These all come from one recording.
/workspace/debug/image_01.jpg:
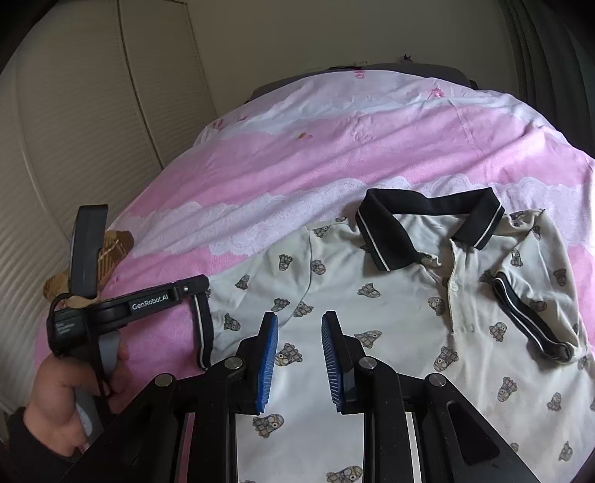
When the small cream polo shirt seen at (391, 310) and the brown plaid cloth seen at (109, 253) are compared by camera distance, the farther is the brown plaid cloth.
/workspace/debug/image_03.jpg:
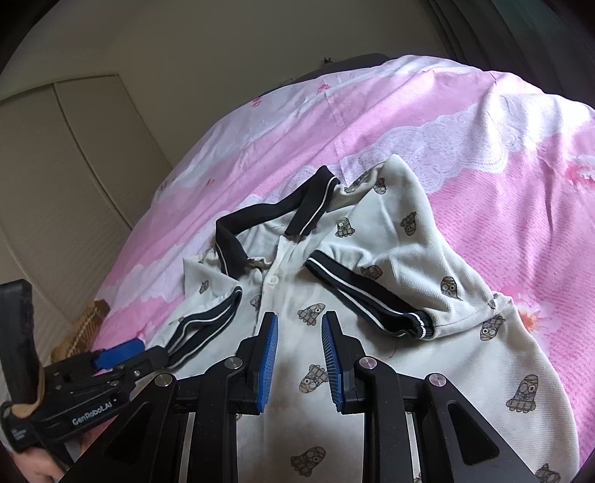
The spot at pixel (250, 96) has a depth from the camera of 1798 mm.
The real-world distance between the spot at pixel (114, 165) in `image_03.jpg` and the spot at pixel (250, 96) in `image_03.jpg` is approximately 1326 mm.
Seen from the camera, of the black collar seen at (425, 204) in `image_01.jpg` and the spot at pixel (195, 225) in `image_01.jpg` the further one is the spot at pixel (195, 225) in `image_01.jpg`.
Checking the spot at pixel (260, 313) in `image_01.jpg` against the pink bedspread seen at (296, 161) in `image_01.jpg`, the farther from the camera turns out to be the pink bedspread seen at (296, 161) in `image_01.jpg`.
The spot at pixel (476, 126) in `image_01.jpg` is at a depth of 322 mm.
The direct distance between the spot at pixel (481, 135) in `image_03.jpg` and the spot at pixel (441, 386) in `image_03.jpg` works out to 265 mm.
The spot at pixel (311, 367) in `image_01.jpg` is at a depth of 158 mm.
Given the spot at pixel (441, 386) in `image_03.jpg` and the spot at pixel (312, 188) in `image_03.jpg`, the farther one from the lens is the spot at pixel (312, 188) in `image_03.jpg`.
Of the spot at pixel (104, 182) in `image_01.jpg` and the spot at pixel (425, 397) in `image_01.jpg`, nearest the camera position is the spot at pixel (425, 397) in `image_01.jpg`.
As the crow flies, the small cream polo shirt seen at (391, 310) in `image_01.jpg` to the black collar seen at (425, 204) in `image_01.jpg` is 143 mm.
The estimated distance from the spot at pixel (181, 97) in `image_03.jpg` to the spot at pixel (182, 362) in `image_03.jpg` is 2458 mm.
